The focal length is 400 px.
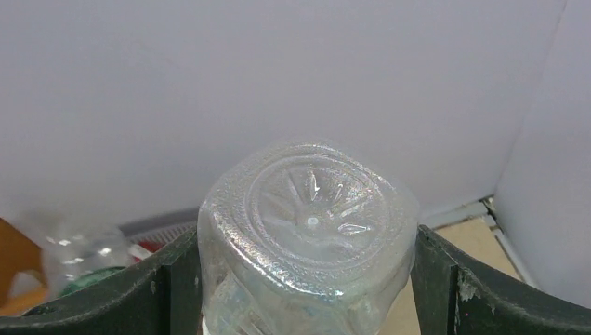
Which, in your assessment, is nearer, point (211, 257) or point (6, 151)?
point (211, 257)

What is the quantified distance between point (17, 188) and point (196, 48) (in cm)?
25.6

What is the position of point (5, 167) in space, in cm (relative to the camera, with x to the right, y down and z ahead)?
(-29.3, 0.0, 41.5)

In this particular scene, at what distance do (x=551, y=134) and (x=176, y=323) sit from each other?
55.8 cm

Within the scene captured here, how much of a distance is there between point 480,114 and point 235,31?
35.2cm

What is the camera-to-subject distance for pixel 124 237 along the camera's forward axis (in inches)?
15.60

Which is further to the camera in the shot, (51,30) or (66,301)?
(51,30)

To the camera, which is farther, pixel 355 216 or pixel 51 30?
pixel 51 30

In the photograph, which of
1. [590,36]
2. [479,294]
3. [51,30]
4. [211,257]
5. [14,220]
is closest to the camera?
[479,294]

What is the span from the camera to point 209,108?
0.421 meters

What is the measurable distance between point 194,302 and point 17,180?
40.7 centimetres

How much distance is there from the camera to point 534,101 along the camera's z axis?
53.2 centimetres

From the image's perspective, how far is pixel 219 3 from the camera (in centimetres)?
34.4

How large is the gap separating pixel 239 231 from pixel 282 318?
0.032 m

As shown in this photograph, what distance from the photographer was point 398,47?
1.385ft

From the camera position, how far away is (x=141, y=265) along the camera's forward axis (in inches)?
4.13

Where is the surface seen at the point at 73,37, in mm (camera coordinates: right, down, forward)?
(-180, -105, 338)

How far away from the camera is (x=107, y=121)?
0.404 meters

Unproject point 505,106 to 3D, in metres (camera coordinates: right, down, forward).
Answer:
(0.286, -0.083, 0.535)

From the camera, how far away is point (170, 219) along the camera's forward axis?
16.10 inches

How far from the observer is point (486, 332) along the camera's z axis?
0.078 m

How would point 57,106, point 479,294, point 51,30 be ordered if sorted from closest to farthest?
1. point 479,294
2. point 51,30
3. point 57,106

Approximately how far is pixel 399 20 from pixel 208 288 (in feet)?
1.129
